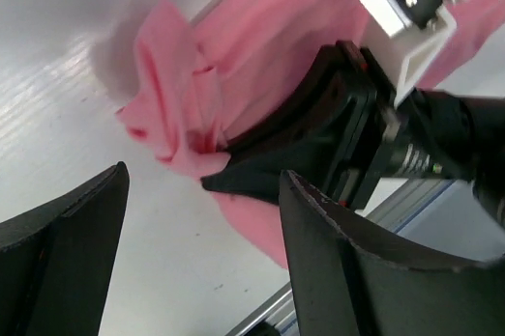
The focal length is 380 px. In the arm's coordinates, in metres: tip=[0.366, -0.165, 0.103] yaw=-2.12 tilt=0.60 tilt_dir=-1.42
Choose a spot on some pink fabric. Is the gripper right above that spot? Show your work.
Pink fabric: pixel (216, 75)
Going straight down, the gripper lands at: (144, 104)
Offset right in the image ≈ 0.046 m
Offset up in the image ≈ 0.007 m
Image right, in the arm's axes = (cos(yaw), sin(yaw)) = (cos(-2.12), sin(-2.12)) = (-0.522, -0.853)
Image up, in the arm's axes = (-sin(yaw), cos(yaw)) = (0.853, -0.522)
Move = offset right × image right + offset up × image up = 0.046 × (-0.522, -0.853) + 0.007 × (0.853, -0.522) = (-0.018, -0.043) m
Target = tip + move = (0.366, -0.165) + (-0.018, -0.043) = (0.348, -0.208) m
Length of the move = √((-0.018)² + (-0.043)²) = 0.047 m
Lined up (within 0.02 m)? 0.047 ≥ 0.02, so no
